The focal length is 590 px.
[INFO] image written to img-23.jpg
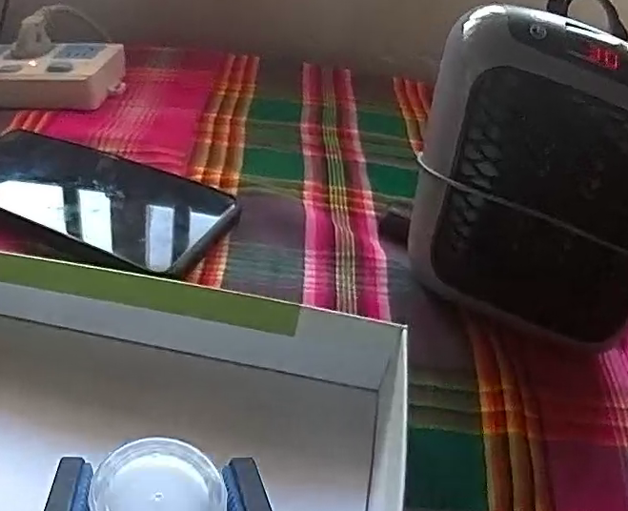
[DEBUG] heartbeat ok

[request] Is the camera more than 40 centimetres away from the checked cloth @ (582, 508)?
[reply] nope
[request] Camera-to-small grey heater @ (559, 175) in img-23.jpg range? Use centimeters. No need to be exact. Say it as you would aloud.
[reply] twenty-one centimetres
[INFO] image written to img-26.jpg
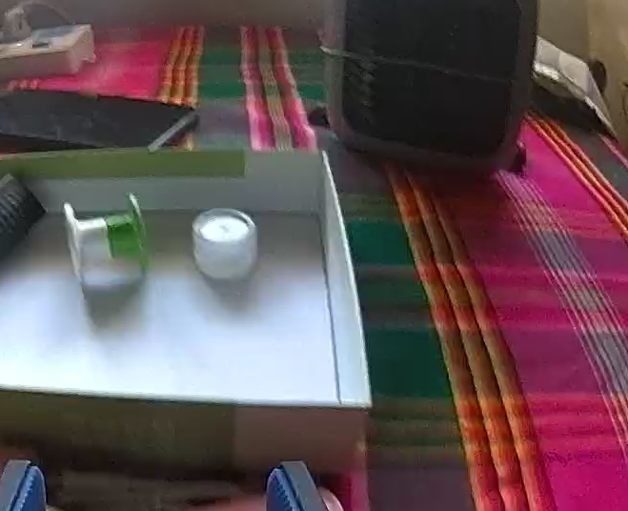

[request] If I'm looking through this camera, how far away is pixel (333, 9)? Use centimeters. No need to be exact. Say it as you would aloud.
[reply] thirty-one centimetres
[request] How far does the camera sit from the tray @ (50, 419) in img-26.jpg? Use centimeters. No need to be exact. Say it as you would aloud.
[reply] fifteen centimetres
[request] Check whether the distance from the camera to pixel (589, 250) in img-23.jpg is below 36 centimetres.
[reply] yep
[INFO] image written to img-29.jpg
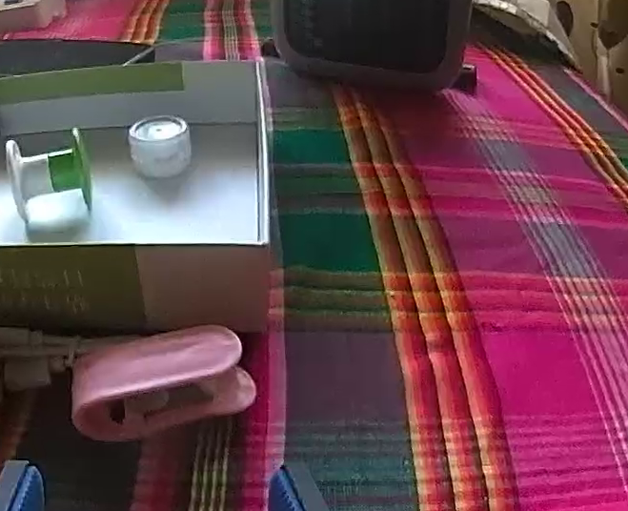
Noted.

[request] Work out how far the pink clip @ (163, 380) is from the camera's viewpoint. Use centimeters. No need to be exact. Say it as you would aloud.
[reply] fourteen centimetres
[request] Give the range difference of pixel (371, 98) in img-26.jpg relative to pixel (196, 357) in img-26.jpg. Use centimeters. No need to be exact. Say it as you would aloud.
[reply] eleven centimetres
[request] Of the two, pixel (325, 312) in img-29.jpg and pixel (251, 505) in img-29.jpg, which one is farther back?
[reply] pixel (325, 312) in img-29.jpg
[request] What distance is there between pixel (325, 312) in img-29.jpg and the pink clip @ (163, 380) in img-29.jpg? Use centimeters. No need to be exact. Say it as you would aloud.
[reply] seven centimetres
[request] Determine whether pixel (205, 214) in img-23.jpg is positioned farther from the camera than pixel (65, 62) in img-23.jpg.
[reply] nope
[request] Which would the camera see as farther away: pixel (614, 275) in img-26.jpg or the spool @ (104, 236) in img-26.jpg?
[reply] pixel (614, 275) in img-26.jpg
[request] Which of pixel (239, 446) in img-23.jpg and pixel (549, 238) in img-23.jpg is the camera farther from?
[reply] pixel (549, 238) in img-23.jpg
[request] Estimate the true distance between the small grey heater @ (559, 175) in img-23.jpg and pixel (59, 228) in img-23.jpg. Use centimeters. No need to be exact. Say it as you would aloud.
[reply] twenty-two centimetres
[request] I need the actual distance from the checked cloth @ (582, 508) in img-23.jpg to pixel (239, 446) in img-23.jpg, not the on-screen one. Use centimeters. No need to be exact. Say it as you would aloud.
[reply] fourteen centimetres
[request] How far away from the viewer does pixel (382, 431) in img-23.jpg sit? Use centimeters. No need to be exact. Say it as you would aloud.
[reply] nineteen centimetres
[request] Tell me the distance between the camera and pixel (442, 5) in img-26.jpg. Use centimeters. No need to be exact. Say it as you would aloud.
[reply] twenty-eight centimetres
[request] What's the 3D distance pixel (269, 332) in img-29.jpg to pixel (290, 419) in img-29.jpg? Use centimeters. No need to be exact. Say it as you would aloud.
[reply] three centimetres
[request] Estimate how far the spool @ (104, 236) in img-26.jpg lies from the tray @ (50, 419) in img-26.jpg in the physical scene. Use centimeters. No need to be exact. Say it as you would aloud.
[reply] nine centimetres
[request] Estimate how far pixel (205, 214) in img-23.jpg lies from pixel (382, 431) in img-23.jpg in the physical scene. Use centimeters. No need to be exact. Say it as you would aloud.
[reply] fourteen centimetres
